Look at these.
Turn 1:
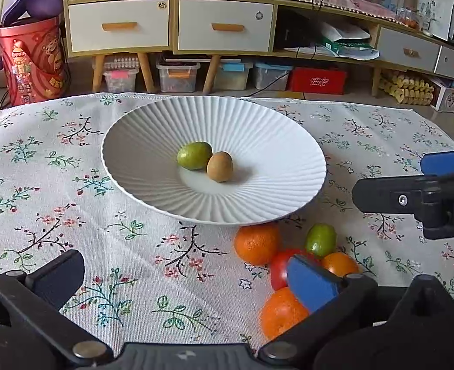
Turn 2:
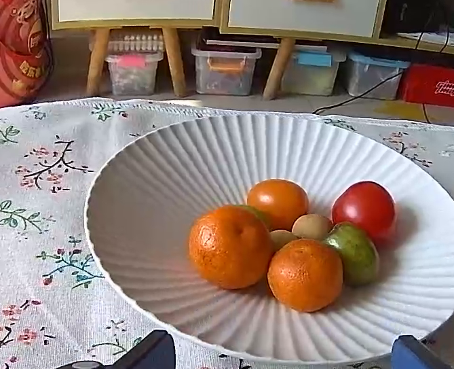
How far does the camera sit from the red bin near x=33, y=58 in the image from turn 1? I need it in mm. Around 959 mm.
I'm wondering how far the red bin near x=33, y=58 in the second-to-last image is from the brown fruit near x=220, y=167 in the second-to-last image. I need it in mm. Around 1049 mm.
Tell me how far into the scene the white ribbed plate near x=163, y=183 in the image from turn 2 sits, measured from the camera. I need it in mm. Around 299 mm.
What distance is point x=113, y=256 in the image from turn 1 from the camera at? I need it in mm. Around 229 mm.
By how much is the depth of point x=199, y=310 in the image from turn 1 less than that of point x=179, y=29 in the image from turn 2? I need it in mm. 967 mm.
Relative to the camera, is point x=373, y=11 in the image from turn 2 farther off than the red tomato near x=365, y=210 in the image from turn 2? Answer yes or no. Yes.
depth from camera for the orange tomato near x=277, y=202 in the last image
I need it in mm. Around 288 mm.
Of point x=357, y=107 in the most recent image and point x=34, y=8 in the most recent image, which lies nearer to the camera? Point x=34, y=8 in the most recent image.
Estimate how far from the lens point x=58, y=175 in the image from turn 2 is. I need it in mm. Around 339 mm.
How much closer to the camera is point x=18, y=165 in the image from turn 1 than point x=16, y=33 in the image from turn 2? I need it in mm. 801 mm.
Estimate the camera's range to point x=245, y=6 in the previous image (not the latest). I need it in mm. Around 1055 mm.
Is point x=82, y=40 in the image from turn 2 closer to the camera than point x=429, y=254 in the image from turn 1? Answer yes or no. No.
